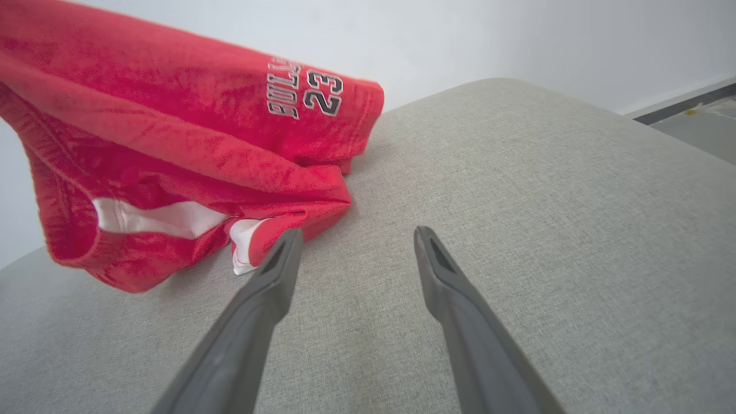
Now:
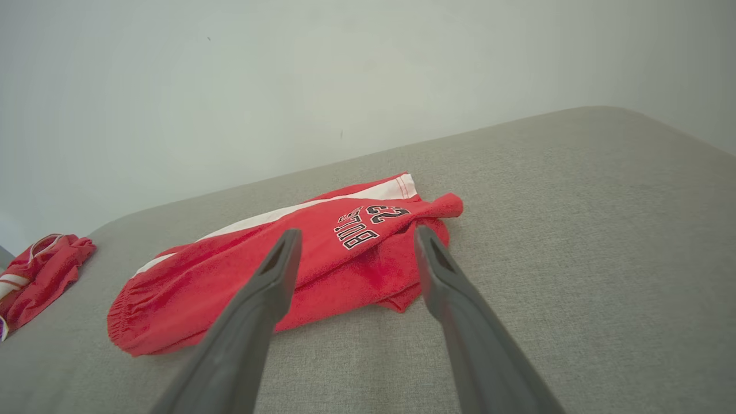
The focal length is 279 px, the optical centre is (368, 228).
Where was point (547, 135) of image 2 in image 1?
[439, 109]
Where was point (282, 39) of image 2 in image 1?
hidden
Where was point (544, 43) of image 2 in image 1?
[434, 26]
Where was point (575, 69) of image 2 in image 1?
[467, 48]
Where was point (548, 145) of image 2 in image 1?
[438, 117]
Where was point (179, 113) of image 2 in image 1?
hidden
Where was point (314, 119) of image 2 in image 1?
hidden
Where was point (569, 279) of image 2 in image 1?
[446, 231]
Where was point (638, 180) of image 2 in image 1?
[510, 135]
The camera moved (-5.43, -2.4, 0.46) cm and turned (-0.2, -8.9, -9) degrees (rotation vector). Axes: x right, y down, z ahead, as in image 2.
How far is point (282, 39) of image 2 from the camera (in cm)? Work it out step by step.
Match in image 1: hidden, so can't triangulate
Estimated depth ≈ 51.4 cm
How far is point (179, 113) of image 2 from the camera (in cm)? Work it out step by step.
Match in image 1: hidden, so can't triangulate
Estimated depth ≈ 60.5 cm
